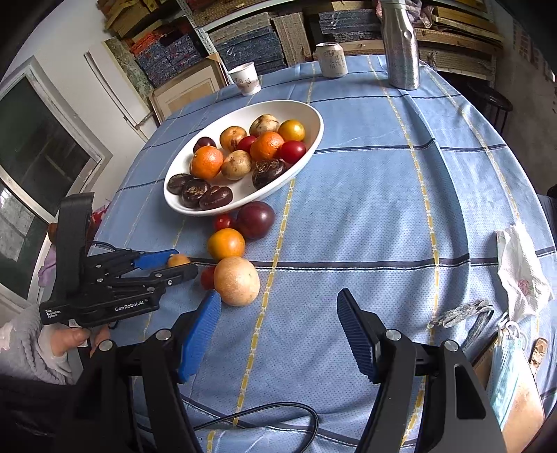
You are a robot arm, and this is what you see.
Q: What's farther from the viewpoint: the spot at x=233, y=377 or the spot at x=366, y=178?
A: spot at x=366, y=178
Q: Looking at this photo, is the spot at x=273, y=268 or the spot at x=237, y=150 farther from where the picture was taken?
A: spot at x=237, y=150
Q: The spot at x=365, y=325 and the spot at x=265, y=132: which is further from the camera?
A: spot at x=265, y=132
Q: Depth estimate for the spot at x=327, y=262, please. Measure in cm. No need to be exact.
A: 19
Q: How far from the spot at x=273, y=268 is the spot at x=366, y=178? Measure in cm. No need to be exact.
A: 15
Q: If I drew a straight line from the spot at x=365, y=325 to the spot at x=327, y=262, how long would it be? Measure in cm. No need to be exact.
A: 11
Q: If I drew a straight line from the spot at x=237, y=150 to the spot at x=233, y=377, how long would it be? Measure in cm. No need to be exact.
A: 27
